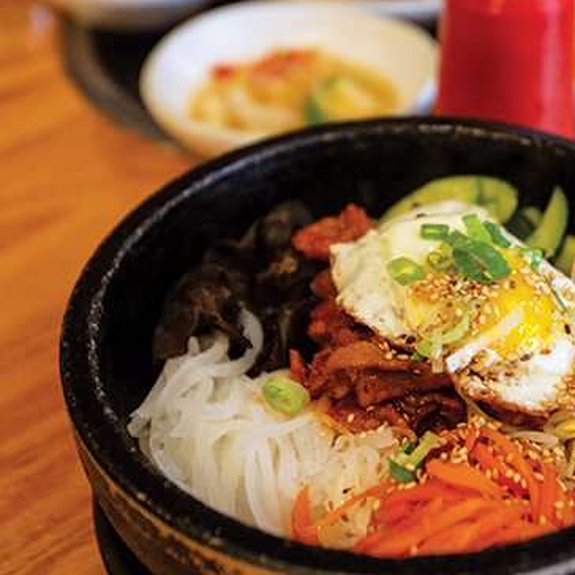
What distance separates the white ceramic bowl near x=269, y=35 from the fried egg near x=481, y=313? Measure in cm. 29.3 centimetres
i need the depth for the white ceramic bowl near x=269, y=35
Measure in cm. 61.3 centimetres
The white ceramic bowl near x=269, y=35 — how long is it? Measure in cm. 13.0 centimetres
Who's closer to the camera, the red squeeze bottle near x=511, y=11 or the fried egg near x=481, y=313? The fried egg
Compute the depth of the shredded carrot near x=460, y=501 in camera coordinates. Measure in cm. 33.0 centimetres
